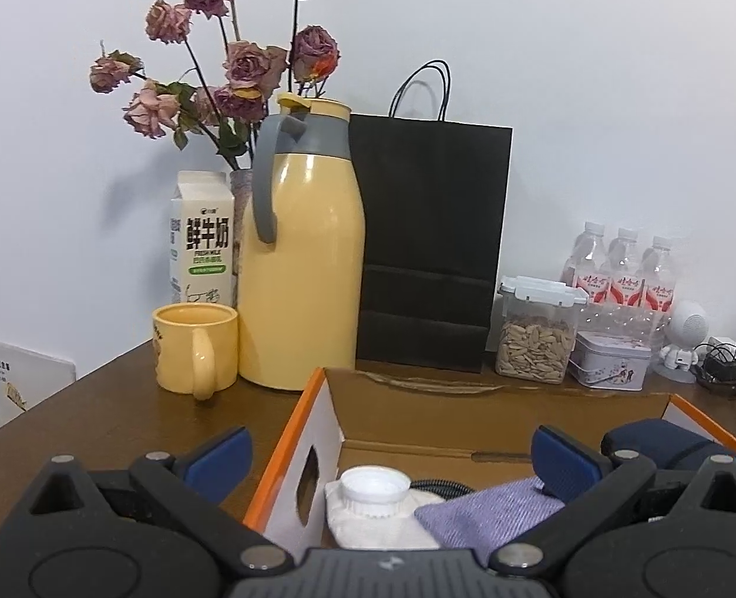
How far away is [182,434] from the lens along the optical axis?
0.35 metres

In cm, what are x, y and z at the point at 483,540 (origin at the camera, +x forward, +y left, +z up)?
(18.2, -5.4, -11.5)

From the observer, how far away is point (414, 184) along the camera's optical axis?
560mm

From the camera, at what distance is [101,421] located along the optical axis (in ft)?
1.13

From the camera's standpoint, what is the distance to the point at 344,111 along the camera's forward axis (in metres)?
0.45

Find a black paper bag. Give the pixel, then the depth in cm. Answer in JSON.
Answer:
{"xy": [432, 246], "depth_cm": 56.7}

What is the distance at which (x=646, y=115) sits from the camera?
587 millimetres

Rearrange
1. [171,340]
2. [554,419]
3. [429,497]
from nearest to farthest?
[429,497]
[554,419]
[171,340]

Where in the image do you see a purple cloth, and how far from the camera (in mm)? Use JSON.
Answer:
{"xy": [484, 516], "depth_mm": 206}

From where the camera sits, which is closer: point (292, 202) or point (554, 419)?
point (554, 419)

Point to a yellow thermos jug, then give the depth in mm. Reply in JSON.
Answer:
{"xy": [302, 258], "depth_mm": 443}

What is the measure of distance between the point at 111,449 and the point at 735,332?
38.48 inches

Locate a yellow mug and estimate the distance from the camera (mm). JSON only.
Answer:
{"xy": [197, 349], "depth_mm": 387}

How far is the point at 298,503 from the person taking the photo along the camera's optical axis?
0.711 ft

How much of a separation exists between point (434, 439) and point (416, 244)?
287mm

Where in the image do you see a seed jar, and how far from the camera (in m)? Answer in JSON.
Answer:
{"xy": [537, 334], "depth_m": 0.543}

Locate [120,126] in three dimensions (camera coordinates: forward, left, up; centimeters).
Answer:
(70.6, 48.1, 33.8)

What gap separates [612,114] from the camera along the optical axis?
0.60 meters

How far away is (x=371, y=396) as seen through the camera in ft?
1.15

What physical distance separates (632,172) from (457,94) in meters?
0.32

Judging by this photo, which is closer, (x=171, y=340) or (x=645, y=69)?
(x=171, y=340)

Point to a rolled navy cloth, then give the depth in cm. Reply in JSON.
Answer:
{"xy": [684, 446], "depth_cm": 21.8}

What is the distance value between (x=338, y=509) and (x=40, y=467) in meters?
0.25
